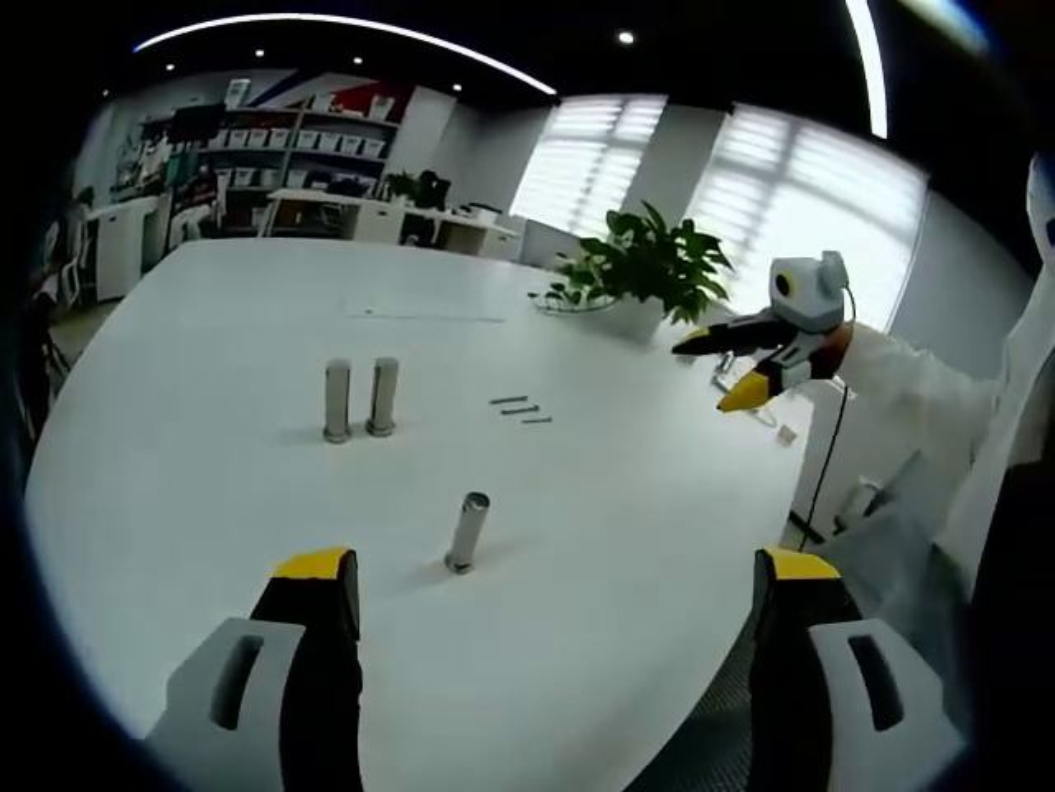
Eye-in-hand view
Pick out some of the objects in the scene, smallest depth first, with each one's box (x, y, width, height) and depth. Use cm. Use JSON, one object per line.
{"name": "metal cylinder", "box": [445, 492, 45, 82], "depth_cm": 17.0}
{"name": "metal cylinder", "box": [323, 358, 28, 86], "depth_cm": 21.8}
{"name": "metal cylinder", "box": [366, 356, 33, 81], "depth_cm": 26.7}
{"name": "green potted plant", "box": [532, 201, 200, 142], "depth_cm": 79.4}
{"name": "green potted plant", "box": [386, 172, 33, 31], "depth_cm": 249.2}
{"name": "white window blind", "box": [511, 96, 155, 142], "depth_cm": 294.3}

